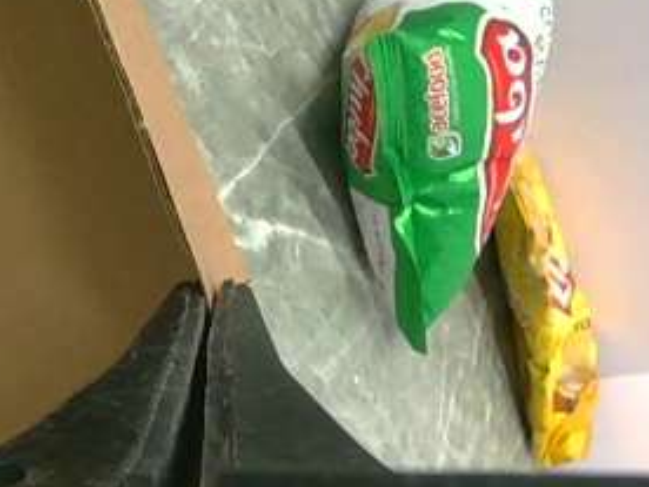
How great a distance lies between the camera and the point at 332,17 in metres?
0.503

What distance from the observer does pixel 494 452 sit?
61.9 cm

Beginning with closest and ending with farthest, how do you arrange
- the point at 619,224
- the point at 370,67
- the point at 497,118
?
the point at 370,67, the point at 497,118, the point at 619,224

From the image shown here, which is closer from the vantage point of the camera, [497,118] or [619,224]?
[497,118]

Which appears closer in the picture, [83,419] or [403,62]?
[83,419]

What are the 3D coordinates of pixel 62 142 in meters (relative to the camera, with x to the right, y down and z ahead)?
(-0.045, -0.017, 0.155)

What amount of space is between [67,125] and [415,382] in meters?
0.398

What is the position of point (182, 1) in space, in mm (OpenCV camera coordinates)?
(-60, -102, 383)

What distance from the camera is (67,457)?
0.079 meters

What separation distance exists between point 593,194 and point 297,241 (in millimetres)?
341

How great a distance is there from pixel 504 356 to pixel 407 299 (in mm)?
211

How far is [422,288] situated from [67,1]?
34.0 centimetres

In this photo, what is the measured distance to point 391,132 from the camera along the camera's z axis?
412 millimetres

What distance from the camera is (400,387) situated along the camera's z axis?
0.512 meters

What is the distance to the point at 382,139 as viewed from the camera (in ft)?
1.363

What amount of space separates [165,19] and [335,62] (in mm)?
146

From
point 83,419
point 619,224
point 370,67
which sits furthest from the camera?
point 619,224

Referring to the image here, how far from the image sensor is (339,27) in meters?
0.511

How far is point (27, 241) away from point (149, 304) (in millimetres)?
28

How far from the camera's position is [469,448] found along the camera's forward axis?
58.4 centimetres

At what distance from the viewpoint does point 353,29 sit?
18.76 inches

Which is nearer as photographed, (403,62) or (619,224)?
(403,62)

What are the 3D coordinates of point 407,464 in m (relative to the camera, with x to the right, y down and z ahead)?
(0.044, 0.117, 0.507)
